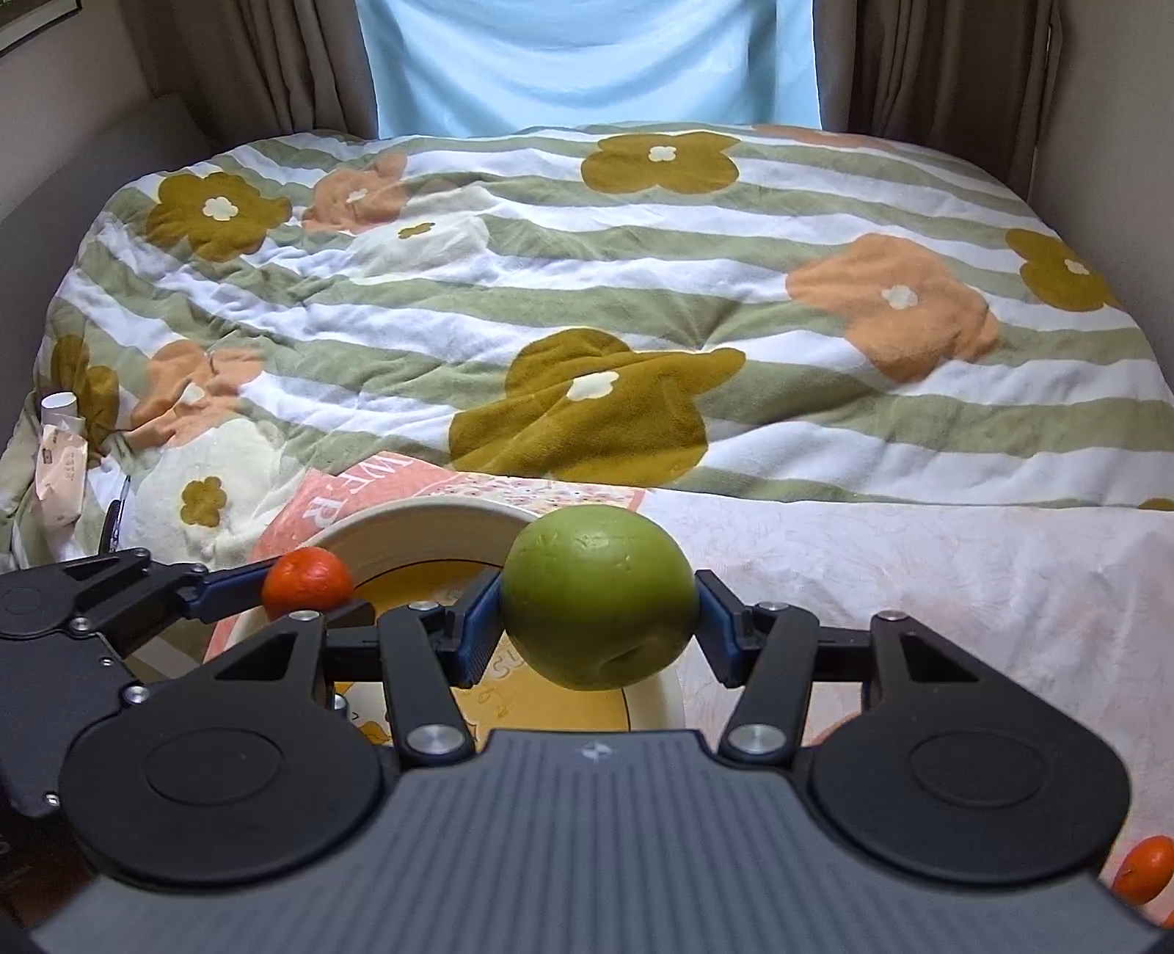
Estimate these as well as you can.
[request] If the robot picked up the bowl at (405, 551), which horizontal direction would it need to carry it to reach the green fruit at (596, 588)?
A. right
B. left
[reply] A
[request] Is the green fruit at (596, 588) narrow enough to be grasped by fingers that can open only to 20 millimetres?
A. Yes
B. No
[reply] B
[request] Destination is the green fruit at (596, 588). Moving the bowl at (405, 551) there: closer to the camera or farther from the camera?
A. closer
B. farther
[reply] A
